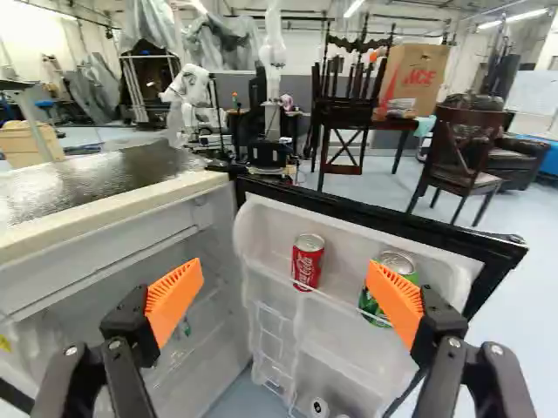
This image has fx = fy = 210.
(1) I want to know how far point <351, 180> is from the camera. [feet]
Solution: 8.7
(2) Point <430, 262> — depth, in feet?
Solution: 1.0
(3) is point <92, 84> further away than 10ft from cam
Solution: yep
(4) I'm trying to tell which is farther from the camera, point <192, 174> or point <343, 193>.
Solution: point <343, 193>
